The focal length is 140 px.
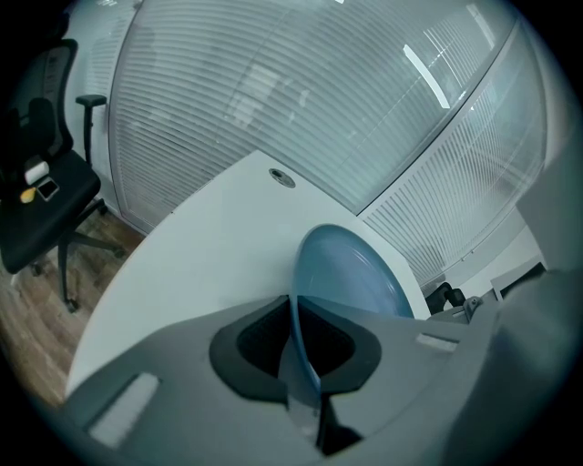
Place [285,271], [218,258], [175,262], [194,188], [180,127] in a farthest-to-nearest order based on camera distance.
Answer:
[194,188], [180,127], [285,271], [218,258], [175,262]

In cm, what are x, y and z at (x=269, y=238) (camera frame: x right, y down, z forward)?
(-2.6, 0.8, 15.6)

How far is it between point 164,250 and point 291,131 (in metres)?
0.39

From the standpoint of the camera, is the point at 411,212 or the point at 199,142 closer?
the point at 199,142

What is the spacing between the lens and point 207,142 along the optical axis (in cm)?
34.1

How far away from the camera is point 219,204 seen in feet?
0.46

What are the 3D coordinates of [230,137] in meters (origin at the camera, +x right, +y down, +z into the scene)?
(-0.181, -0.274, 0.336)

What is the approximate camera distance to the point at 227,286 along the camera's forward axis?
0.10 metres

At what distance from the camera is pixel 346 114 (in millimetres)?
280

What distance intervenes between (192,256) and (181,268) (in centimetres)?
1.3

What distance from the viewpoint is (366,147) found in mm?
332

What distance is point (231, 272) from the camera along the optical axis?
10.6 cm

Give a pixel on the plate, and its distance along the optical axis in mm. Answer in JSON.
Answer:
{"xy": [351, 274], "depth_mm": 192}

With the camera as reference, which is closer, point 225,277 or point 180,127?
point 225,277

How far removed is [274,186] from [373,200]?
0.36m

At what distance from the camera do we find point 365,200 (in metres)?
0.44

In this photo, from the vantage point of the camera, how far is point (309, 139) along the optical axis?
0.34 metres

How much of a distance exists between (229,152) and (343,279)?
447mm
